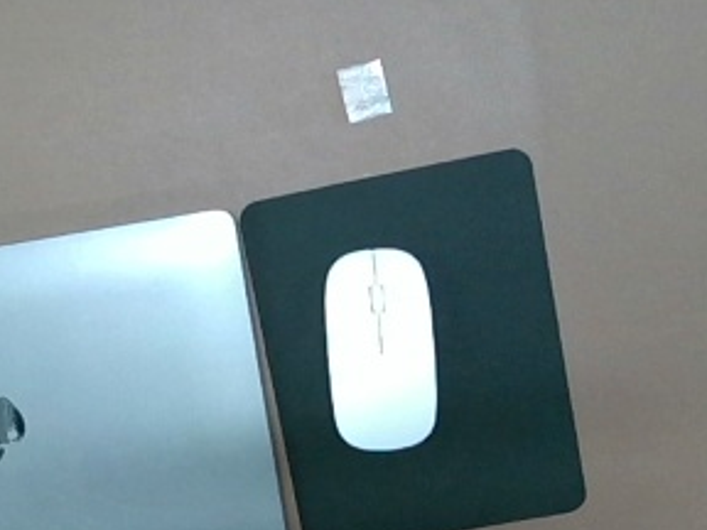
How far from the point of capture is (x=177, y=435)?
1.726ft

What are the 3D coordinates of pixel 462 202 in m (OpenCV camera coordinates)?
(0.059, -0.033, 0.540)

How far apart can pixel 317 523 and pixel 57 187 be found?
0.802 ft

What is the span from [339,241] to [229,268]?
0.064 meters

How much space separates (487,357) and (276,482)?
0.454 ft

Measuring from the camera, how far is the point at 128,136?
0.534 metres

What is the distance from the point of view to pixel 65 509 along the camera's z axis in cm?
52.5

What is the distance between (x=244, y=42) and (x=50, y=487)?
10.77 inches

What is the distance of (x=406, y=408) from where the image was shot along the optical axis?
54.2cm

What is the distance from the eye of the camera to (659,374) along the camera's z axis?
21.62 inches

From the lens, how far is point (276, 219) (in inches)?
21.12

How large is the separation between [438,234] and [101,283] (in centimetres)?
18.9

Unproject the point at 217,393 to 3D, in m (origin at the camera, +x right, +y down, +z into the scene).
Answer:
(-0.077, 0.073, 0.527)

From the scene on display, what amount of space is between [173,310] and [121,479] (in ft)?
0.335

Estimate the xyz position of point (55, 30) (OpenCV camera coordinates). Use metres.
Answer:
(-0.167, -0.131, 0.531)

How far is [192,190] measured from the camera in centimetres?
53.6

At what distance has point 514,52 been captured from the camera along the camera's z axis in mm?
540

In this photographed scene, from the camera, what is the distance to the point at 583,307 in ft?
1.793
